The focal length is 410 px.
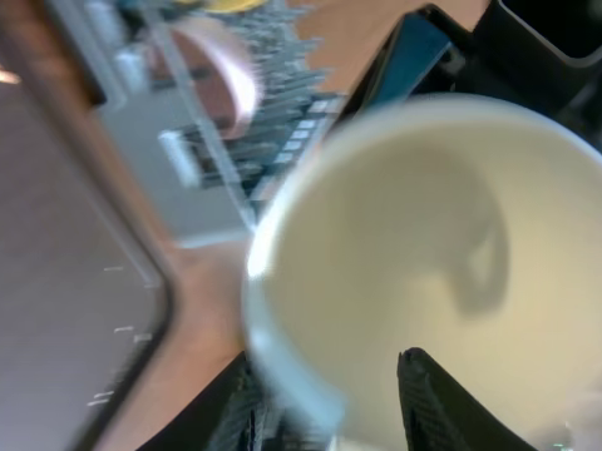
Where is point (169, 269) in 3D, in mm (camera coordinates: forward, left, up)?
(441, 138, -47)

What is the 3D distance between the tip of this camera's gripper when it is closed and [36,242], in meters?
0.303

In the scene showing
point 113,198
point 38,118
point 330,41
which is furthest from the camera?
point 330,41

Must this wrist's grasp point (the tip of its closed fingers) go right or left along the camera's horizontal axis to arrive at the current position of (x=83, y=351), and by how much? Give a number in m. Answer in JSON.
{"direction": "left", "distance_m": 0.181}

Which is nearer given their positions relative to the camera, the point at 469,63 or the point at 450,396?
the point at 450,396

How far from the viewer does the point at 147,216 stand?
0.421 m

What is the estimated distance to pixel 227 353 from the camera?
1.686 ft

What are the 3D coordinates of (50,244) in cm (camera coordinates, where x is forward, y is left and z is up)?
(32.7, 19.4, -1.5)

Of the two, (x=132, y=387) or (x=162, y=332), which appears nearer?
(x=132, y=387)

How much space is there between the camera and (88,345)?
345 millimetres

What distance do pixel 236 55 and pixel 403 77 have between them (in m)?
0.249

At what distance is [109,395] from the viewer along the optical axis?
352mm

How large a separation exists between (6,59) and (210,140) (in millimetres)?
156

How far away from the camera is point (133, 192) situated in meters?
0.410

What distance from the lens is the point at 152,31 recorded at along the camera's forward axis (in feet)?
1.063

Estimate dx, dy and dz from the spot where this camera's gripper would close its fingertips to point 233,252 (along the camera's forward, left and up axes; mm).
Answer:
(461, 95, -2)

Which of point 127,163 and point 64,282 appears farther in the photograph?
point 127,163

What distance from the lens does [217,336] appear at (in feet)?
1.643

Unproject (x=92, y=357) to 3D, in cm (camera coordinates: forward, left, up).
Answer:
(34.6, 17.2, -10.9)

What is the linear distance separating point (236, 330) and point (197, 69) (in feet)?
1.077

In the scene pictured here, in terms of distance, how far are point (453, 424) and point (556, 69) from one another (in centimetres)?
14.3

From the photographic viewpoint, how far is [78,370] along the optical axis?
333 mm

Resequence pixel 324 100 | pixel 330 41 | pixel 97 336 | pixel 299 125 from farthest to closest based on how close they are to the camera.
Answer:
pixel 330 41 > pixel 324 100 > pixel 299 125 > pixel 97 336

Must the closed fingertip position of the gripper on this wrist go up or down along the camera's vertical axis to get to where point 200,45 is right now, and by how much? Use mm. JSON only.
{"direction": "up", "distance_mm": 181}

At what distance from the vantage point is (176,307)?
438 mm

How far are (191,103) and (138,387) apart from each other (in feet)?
0.851

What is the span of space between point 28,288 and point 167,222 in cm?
15.1
